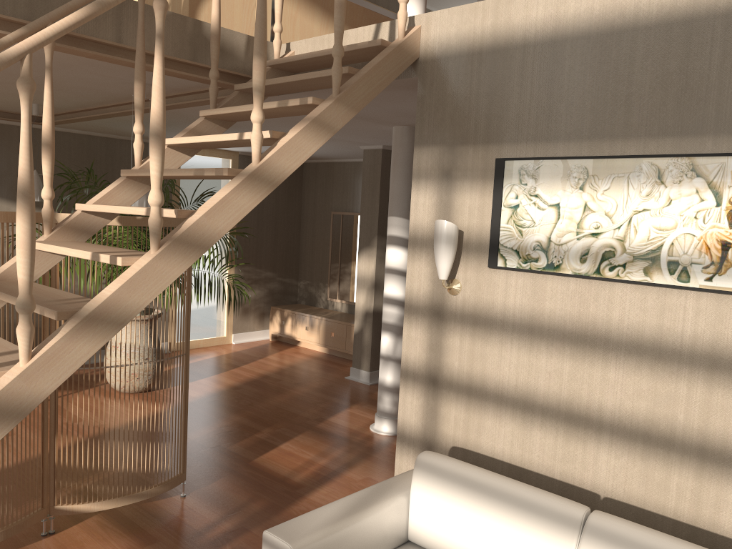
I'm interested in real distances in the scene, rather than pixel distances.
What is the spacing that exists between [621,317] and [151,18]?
2634 mm

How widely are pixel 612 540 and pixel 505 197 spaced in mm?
1420

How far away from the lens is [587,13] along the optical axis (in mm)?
2535

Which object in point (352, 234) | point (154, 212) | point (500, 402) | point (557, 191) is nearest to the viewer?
point (154, 212)

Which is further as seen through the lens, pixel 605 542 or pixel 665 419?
pixel 665 419

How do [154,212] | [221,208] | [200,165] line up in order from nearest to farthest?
[154,212], [221,208], [200,165]

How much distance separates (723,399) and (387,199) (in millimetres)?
4437

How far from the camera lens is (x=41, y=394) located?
1938 mm

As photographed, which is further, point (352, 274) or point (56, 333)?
point (352, 274)

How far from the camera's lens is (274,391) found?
6021 mm

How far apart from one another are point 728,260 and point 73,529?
330cm

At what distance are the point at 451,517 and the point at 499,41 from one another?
2022 millimetres

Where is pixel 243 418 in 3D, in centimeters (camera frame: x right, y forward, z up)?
(-100, 520, -118)

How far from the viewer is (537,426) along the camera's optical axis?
2.74 metres

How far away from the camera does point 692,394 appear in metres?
2.32

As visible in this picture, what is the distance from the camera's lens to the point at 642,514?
2.45m

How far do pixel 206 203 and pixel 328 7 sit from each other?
3.65 metres

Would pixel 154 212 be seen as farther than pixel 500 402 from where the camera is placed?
No

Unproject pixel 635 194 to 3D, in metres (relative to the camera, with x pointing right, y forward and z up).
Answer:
(1.03, 2.42, 0.30)

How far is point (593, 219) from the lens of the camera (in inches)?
99.7

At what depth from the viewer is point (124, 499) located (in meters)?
3.38

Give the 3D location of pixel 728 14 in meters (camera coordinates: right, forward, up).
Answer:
(1.26, 2.20, 0.90)

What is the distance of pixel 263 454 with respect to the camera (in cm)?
445
